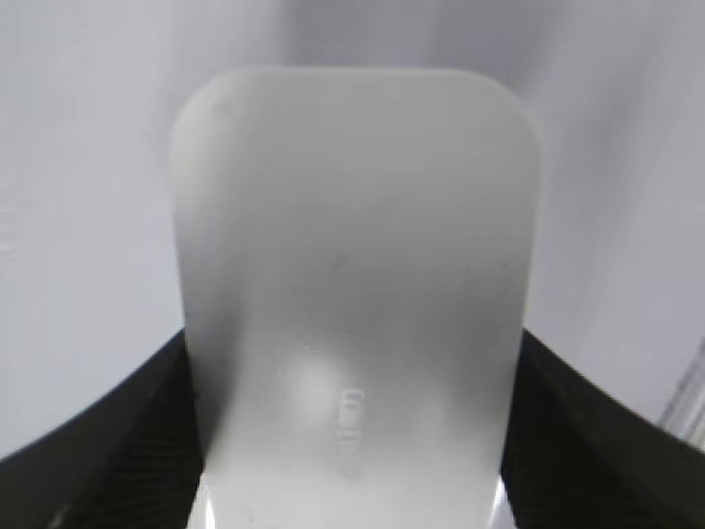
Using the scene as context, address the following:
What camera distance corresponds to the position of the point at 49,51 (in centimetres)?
18.5

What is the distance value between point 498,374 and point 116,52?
16.3cm

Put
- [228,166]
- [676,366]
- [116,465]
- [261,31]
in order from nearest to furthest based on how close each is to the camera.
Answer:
1. [116,465]
2. [228,166]
3. [261,31]
4. [676,366]

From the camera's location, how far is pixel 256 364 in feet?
0.338

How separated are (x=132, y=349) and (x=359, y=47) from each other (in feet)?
0.480

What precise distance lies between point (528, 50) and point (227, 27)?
102 millimetres

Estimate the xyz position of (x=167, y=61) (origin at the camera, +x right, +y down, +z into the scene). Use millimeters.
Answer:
(-64, -63, 186)

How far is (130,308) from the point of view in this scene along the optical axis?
213 millimetres

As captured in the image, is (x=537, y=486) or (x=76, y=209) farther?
(x=76, y=209)

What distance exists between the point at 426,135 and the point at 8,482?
0.074 meters

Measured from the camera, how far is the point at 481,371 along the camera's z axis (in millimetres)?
104

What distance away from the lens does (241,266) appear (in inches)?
3.81

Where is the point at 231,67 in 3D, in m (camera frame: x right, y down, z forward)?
(-0.042, -0.061, 0.186)

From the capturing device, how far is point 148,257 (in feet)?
0.680

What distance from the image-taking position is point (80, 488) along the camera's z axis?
0.204ft

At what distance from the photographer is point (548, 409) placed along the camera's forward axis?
89 millimetres

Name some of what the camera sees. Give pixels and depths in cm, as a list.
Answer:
- eraser (353, 266): 9.7 cm

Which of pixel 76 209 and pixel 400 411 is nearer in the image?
pixel 400 411
